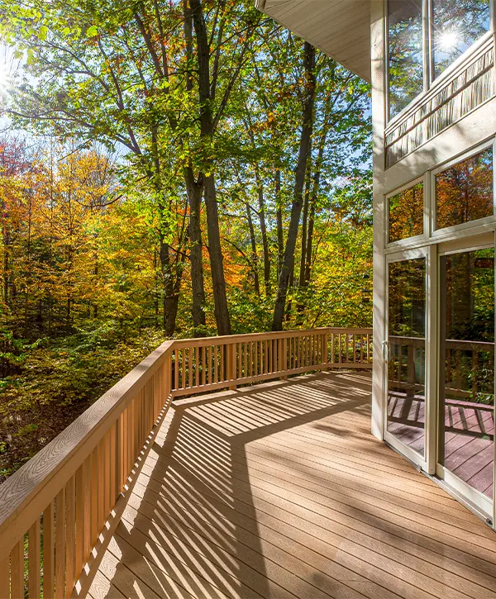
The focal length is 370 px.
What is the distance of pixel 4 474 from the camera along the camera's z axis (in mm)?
6254

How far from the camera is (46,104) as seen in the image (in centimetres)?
949

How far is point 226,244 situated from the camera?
41.9 ft

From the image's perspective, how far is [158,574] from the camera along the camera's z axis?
6.41 ft

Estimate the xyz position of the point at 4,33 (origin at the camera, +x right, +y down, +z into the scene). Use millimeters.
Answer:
(-3503, -3830, 5301)

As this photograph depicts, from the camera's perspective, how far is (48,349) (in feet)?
30.6

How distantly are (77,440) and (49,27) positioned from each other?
9.70m

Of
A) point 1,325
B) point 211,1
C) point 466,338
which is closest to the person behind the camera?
point 466,338

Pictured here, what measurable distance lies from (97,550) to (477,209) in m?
3.14

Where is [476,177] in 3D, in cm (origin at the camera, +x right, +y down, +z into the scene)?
(155, -83, 249)

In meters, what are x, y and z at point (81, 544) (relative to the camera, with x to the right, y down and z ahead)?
(-0.82, 1.21, 1.82)

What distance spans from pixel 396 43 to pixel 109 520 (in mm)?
4627

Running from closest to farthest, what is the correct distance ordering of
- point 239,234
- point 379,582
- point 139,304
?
point 379,582 → point 139,304 → point 239,234

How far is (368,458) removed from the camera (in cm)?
343

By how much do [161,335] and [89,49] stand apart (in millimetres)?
7450

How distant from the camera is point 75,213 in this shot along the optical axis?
11.0 metres

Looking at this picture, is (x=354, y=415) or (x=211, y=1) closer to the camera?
(x=354, y=415)

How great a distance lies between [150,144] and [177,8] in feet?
9.32

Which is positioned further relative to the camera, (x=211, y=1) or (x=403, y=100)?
(x=211, y=1)

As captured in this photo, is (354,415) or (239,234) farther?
(239,234)

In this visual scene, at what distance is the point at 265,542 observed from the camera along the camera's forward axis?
2232mm

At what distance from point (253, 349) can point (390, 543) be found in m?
3.98

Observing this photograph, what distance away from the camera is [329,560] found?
2.07 m
